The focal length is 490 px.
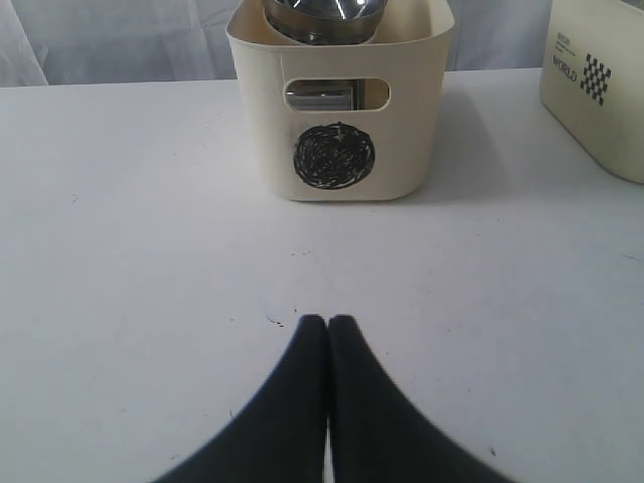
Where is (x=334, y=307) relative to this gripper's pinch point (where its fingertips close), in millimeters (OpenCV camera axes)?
(8, 28, 219)

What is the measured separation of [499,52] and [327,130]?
1.498ft

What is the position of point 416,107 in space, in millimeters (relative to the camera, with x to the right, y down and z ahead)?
(74, -86, 382)

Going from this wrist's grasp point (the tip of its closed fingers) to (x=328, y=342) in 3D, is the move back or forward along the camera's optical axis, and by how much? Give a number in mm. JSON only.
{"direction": "back", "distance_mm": 19}

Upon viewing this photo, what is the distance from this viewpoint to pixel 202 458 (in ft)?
0.209

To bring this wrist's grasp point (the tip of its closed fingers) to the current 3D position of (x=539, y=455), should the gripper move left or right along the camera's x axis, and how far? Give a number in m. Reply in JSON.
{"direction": "right", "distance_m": 0.108}

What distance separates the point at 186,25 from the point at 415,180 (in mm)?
463

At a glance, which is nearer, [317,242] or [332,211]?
[317,242]

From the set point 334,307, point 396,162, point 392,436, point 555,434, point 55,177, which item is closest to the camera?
point 392,436

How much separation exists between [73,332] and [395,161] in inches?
10.63

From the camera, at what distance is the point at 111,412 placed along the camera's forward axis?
28.0 centimetres

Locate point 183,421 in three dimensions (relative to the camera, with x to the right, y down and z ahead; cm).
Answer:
(-7.5, 11.0, 27.3)

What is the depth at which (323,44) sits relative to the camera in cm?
44.8

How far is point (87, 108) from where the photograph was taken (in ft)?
2.101

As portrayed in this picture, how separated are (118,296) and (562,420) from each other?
0.959ft

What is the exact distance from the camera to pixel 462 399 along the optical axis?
0.912ft

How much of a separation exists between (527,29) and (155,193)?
56.4cm

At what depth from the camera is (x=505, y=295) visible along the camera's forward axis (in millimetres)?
343

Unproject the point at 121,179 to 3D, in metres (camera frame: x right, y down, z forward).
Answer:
(-0.197, -0.039, 0.492)

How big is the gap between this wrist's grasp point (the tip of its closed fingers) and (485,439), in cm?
18.2

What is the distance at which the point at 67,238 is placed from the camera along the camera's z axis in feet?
1.357

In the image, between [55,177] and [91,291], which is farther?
[55,177]

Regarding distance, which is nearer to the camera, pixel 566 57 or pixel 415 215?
pixel 415 215

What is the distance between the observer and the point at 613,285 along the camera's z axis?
13.68 inches

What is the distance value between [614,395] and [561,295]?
7.9cm

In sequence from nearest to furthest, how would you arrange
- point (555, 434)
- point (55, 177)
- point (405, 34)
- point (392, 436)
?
point (392, 436) → point (555, 434) → point (55, 177) → point (405, 34)

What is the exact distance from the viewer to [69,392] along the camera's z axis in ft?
0.953
